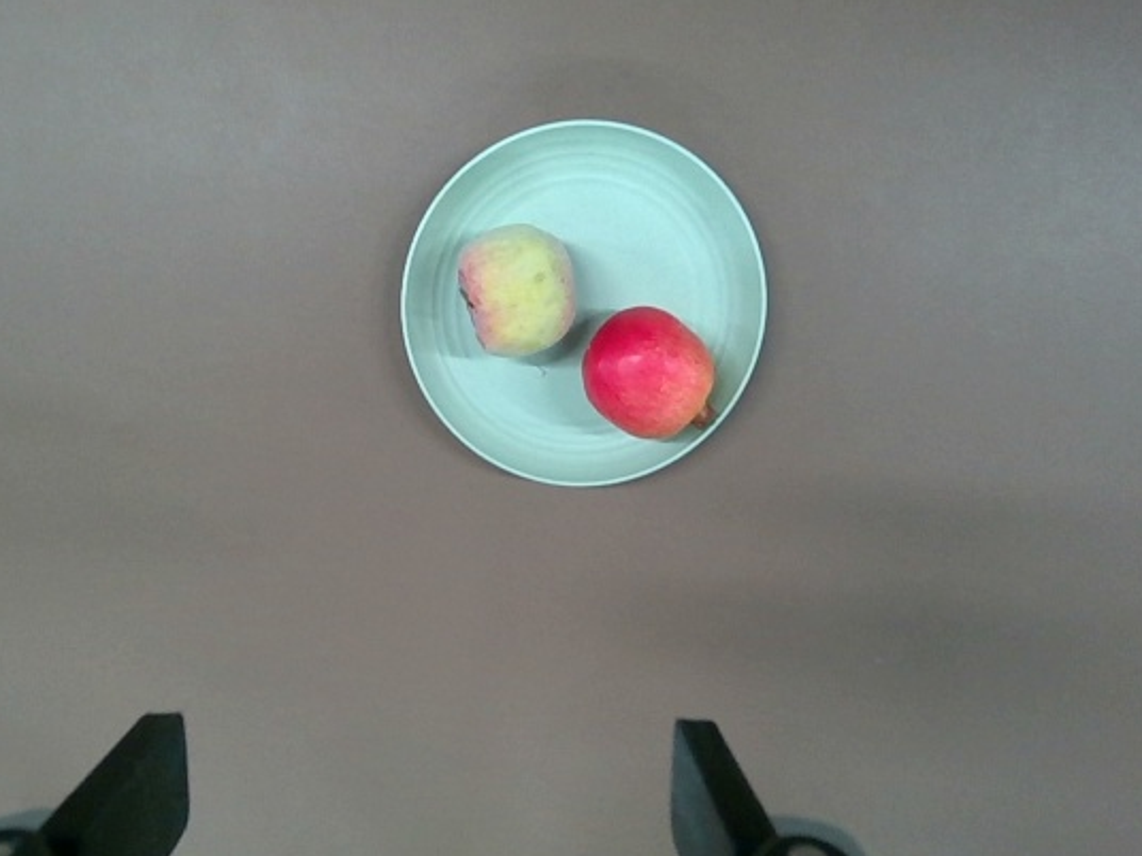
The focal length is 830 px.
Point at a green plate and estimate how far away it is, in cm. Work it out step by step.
Pixel: (657, 201)
Endpoints: (453, 434), (714, 173)
Apparent span = √((714 − 453)² + (434 − 173)²) = 369 px
Real span ≈ 22.6 cm
Distance = focal length × real span / apparent span = 830 × 22.6 / 369 = 50.8 cm
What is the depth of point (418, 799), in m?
0.616
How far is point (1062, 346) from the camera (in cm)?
51.1
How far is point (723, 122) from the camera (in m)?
0.506
